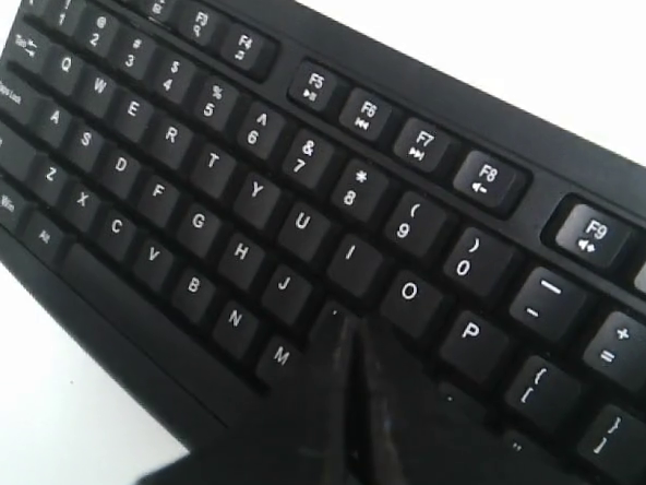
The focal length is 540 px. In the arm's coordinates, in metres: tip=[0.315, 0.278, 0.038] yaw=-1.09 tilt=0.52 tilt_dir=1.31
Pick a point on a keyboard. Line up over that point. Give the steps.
Keyboard: at (231, 179)
Spot straight below the gripper: (395, 353)
Gap right in the image ≈ -0.057 m
Gap up in the image ≈ 0.049 m
Image right, in the arm's axes = (cos(yaw), sin(yaw)) = (cos(-1.09), sin(-1.09)) = (0.462, -0.887)
Image up, in the arm's axes = (-sin(yaw), cos(yaw)) = (0.887, 0.462)
Move = gap right * image right + gap up * image up = -0.057 * (0.462, -0.887) + 0.049 * (0.887, 0.462) = (0.017, 0.073) m
New position = tip + move = (0.315, 0.278) + (0.017, 0.073) = (0.332, 0.351) m
Length of the move = sqrt(0.017^2 + 0.073^2) = 0.075 m
Lined up already (within 0.02 m)? 0.075 >= 0.02, so no
